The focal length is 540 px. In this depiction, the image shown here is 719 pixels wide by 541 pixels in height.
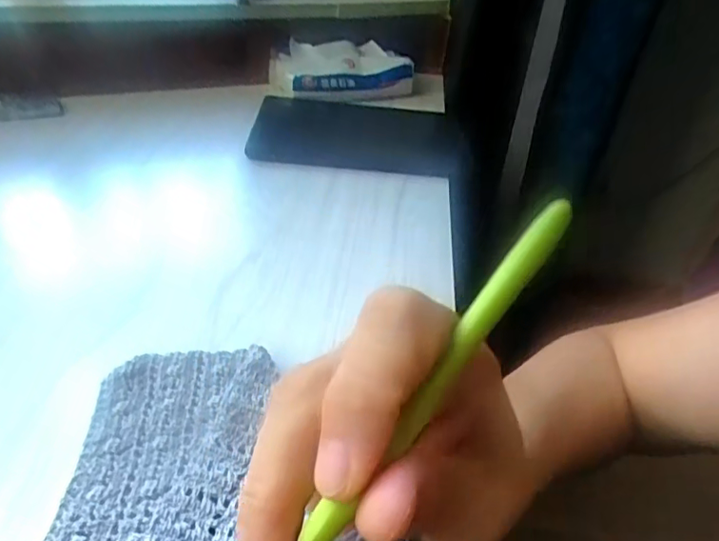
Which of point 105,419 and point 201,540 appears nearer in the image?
point 201,540

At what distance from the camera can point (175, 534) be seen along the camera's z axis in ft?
0.79

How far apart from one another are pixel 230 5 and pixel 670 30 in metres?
0.59

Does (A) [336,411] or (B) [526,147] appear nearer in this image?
(A) [336,411]

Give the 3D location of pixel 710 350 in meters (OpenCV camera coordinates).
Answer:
(0.173, 0.039, 0.267)

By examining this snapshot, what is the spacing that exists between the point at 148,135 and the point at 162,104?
0.08 metres

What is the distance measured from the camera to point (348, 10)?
759 millimetres

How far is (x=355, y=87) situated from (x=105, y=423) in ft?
1.80

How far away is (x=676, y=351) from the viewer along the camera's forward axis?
288mm

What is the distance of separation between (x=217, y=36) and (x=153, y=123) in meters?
0.14

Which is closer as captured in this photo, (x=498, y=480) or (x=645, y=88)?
(x=498, y=480)

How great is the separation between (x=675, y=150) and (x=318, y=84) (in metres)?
0.65

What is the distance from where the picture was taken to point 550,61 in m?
0.75

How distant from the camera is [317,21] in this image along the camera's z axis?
2.428ft

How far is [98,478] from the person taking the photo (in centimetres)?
26.5

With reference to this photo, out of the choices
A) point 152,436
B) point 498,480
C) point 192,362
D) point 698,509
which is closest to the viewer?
point 498,480

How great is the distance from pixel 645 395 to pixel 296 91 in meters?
0.54

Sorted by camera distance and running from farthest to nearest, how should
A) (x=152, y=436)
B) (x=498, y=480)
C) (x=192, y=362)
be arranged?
(x=192, y=362) > (x=152, y=436) > (x=498, y=480)

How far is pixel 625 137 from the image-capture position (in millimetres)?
786

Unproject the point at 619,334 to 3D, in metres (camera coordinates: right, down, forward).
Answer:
(0.158, 0.039, 0.332)

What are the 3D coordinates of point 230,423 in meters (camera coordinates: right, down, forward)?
(-0.068, 0.080, 0.287)

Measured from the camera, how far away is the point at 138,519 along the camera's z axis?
0.824 ft

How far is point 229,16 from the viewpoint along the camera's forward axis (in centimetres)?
67.7
